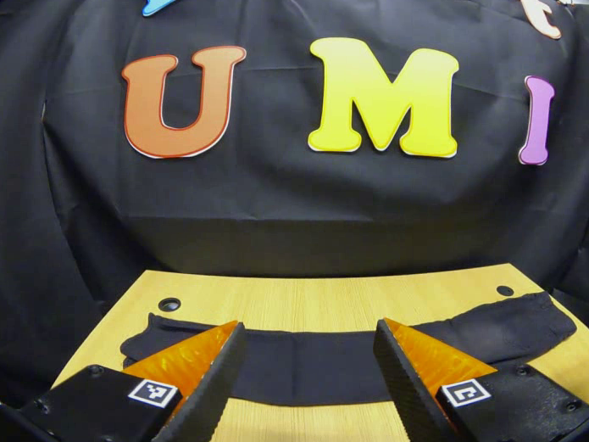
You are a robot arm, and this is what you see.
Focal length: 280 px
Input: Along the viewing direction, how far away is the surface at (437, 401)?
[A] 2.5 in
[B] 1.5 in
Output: A
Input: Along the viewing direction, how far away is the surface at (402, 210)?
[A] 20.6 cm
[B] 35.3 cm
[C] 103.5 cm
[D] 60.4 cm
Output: D
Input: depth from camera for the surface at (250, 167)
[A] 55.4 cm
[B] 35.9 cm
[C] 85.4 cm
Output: A
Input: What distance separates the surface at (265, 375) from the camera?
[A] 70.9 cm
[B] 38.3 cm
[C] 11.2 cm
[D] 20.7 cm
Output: B
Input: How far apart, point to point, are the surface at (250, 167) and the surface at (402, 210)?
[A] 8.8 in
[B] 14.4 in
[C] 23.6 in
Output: B
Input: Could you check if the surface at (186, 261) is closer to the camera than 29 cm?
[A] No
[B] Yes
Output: A
